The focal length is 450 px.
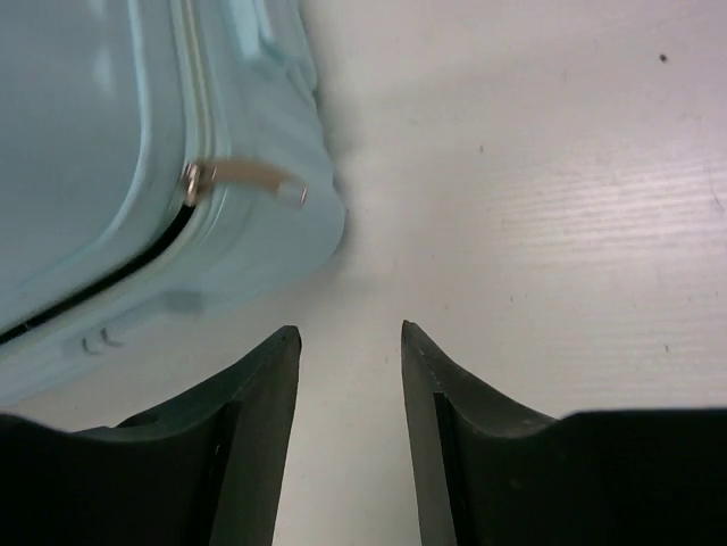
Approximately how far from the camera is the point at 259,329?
298mm

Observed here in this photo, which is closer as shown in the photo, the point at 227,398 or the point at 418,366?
the point at 227,398

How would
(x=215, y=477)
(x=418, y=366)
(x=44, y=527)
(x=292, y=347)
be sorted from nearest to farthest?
(x=44, y=527) < (x=215, y=477) < (x=418, y=366) < (x=292, y=347)

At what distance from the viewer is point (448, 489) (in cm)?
7.2

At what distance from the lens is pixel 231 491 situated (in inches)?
3.06

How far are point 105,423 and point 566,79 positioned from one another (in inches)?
15.90

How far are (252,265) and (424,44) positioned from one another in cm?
16.8

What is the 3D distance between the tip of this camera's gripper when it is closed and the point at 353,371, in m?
0.120

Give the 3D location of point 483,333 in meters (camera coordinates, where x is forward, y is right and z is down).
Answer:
(0.232, 0.061, 0.030)

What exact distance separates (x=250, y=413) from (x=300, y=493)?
0.207 m

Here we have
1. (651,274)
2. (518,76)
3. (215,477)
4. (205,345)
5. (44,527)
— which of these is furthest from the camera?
(205,345)

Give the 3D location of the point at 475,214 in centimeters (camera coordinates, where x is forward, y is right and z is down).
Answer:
(24.2, 5.9, -3.3)

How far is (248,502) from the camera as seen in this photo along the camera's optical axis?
0.088 m

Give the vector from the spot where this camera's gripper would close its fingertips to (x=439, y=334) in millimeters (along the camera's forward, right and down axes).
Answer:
(94, 45, 12)

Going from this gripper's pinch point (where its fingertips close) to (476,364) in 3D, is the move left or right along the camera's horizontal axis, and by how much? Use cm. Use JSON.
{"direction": "right", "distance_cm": 6.2}

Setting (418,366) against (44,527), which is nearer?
(44,527)

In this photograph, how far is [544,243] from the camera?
0.737 feet

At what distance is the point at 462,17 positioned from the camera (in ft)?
0.856

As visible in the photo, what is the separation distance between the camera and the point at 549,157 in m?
0.229

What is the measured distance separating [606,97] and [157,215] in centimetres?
21.5

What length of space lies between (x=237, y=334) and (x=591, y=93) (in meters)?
0.254

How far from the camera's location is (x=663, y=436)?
0.032 metres

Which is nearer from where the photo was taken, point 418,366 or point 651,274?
point 418,366

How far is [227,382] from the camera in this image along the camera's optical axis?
95 millimetres

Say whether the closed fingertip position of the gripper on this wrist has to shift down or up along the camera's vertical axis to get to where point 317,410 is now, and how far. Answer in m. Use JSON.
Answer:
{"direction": "down", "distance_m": 0.061}

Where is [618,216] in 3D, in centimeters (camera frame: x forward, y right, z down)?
(21.1, 12.0, -2.8)

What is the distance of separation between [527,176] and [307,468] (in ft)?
0.683
